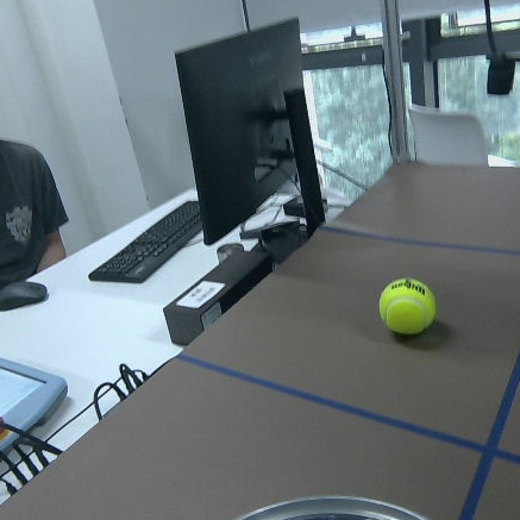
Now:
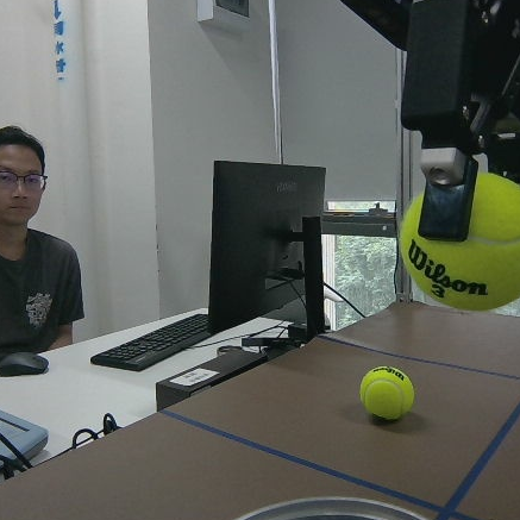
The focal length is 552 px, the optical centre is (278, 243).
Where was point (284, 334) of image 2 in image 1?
[281, 216]
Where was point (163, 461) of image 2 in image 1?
[192, 424]
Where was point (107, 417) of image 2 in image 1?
[123, 366]
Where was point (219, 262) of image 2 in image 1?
[203, 171]
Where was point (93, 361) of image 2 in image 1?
[91, 278]
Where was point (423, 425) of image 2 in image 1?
[447, 335]
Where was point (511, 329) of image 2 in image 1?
[518, 185]
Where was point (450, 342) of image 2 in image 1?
[458, 213]
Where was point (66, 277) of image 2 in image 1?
[38, 183]
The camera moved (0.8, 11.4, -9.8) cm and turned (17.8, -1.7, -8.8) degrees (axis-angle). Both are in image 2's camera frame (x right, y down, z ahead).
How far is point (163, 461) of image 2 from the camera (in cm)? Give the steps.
Match in image 1: (192, 424)
Lens distortion: small
With the camera's turn undone = (192, 424) rotated by (-17.8, 1.7, 8.8) degrees = (150, 623)
Disparity in y = 623 - 461 = 162 px
Pixels from centre = 623 - 243 = 380 px
Depth = (focal length * move down - pixels from centre * move ahead) / disparity = (552 * 11.4 - 380 * (-9.8)) / 162 = (6292.8 - (-3724)) / 162 = 10016.8 / 162 = 61.8 cm
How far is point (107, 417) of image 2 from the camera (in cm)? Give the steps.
Match in image 1: (123, 366)
Lens distortion: small
With the camera's turn undone = (123, 366) rotated by (-17.8, 1.7, 8.8) degrees = (90, 535)
Disparity in y = 535 - 417 = 118 px
Pixels from centre = 535 - 243 = 292 px
Depth = (focal length * move down - pixels from centre * move ahead) / disparity = (552 * 11.4 - 292 * (-9.8)) / 118 = (6292.8 - (-2861.6)) / 118 = 9154.4 / 118 = 77.6 cm
